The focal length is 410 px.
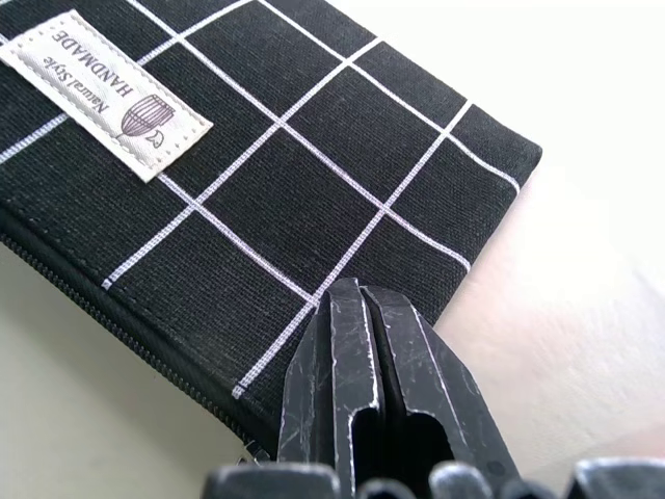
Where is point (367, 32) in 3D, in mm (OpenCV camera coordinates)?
(14, -78, 146)

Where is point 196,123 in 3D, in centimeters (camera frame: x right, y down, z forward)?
(-3.7, -3.6, 11.5)

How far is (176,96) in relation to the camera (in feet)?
0.382

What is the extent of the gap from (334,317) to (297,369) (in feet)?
0.038

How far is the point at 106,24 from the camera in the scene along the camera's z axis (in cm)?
11.9

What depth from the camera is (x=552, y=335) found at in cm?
12.1

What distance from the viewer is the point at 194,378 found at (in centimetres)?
9.0

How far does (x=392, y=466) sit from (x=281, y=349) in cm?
4.0

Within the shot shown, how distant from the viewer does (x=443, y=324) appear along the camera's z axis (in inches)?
4.94

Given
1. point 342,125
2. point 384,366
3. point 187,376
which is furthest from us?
point 342,125

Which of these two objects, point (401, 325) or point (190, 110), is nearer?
point (401, 325)

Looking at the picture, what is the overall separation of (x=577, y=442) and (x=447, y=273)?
0.182ft

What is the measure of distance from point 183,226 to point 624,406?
0.129 meters

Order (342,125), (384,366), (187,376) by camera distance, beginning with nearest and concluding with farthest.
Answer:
(384,366) < (187,376) < (342,125)

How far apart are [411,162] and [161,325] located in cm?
8.4

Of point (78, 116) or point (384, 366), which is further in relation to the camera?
point (78, 116)

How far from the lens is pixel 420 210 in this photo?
0.120m

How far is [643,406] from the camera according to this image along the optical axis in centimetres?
11.3

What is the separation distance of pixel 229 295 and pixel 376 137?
0.066m

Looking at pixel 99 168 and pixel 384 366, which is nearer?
pixel 384 366

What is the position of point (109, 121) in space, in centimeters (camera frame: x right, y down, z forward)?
(-5.8, -3.4, 10.8)

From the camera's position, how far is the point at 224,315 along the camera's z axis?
0.311 ft

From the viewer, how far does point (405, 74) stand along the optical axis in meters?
0.140
